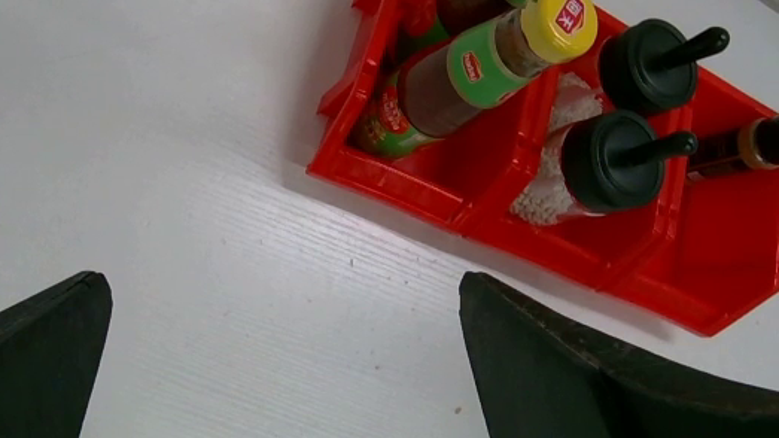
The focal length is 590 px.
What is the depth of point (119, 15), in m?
0.371
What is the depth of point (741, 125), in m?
0.459
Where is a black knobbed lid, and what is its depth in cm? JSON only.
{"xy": [611, 155], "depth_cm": 35.1}
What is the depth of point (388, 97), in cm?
34.1
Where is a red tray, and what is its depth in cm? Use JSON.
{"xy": [678, 256], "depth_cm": 49.5}
